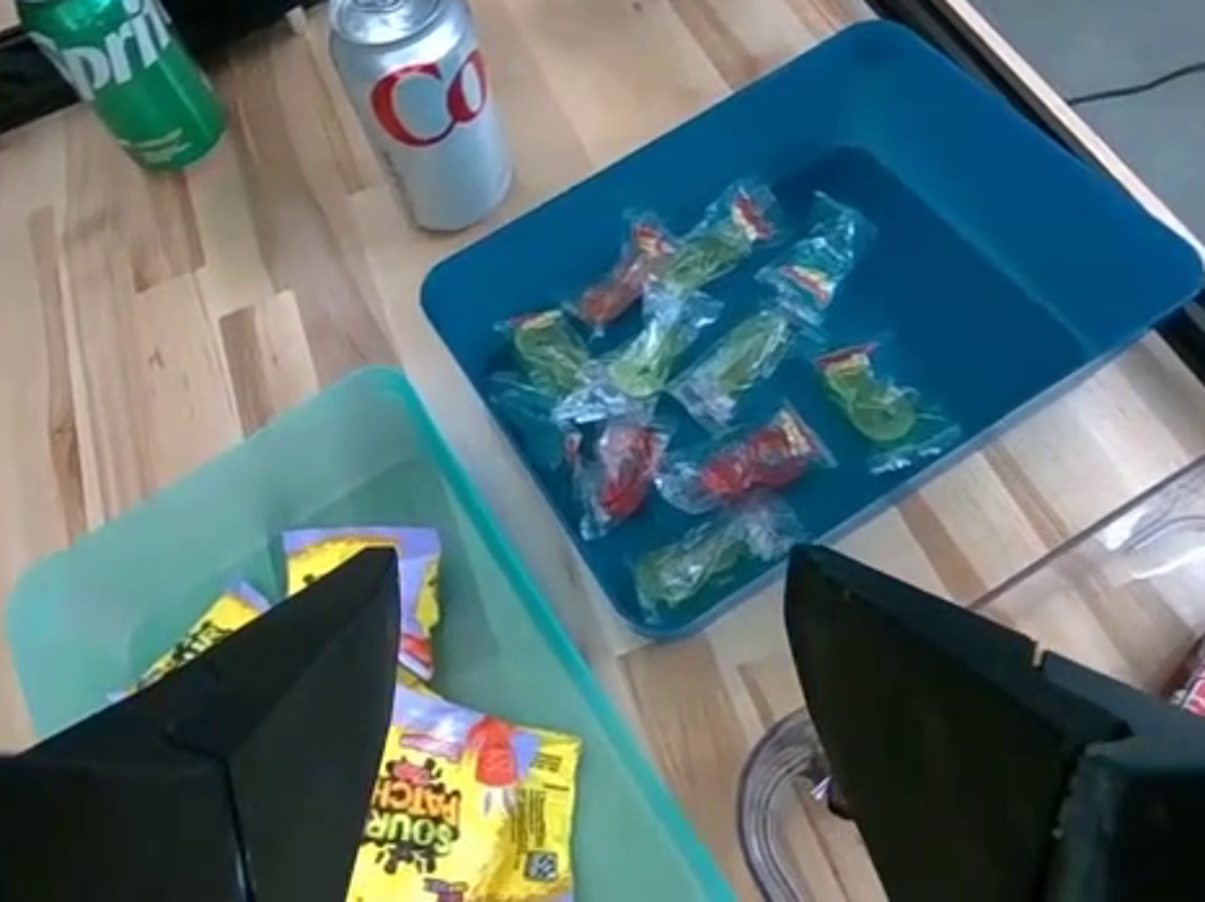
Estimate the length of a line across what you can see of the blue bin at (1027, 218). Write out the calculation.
True span ≈ 25.5 cm
Edges: (530, 470), (1048, 137)
Apparent span = √((1048 − 530)² + (470 − 137)²) = 616 px
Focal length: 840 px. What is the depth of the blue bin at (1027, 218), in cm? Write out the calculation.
Distance from the camera = focal length × true span ÷ apparent span = 840 × 25.5 ÷ 616 = 34.8 cm
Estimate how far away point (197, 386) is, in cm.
44.0
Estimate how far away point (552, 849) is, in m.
0.310
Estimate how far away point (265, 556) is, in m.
0.389
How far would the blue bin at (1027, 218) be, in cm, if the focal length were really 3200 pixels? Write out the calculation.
Distance from the camera = focal length × true span ÷ apparent span = 3200 × 25.5 ÷ 616 = 132.5 cm
